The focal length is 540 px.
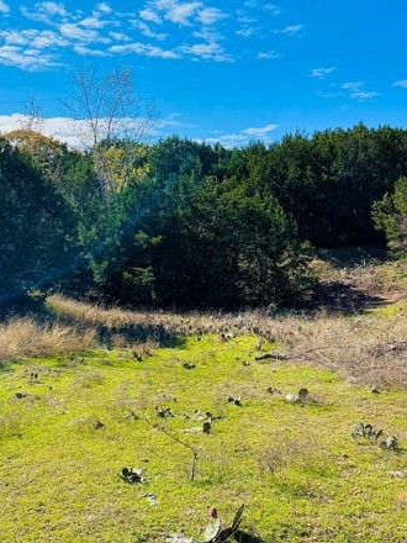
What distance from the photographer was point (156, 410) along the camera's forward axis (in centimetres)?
657

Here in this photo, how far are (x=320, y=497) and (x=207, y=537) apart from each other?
119cm

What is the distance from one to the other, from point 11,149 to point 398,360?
37.5ft

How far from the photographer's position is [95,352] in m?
10.4

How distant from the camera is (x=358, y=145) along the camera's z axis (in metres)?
29.1

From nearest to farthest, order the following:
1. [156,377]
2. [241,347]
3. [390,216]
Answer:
[156,377] → [241,347] → [390,216]

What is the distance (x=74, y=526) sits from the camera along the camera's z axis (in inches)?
149

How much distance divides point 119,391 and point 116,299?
10585 millimetres

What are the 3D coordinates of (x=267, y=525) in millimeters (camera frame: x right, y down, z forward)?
(444, 1785, 3832)

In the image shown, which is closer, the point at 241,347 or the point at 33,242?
the point at 241,347

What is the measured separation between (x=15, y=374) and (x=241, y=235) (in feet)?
38.4

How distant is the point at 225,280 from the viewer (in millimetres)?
18723

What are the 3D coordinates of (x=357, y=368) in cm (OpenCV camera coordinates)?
(239, 151, 853)

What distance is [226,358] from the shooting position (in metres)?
10.1

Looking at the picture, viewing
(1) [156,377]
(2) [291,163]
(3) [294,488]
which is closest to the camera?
(3) [294,488]

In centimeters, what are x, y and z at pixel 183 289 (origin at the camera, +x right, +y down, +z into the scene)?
(-73, 62, 1891)

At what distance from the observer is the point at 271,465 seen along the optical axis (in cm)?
486

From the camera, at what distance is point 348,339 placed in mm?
10039

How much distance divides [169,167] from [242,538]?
2930 centimetres

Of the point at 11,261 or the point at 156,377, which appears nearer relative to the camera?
the point at 156,377

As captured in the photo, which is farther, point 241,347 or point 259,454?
point 241,347

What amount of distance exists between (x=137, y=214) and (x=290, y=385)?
1073 cm

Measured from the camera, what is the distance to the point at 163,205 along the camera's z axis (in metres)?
17.9
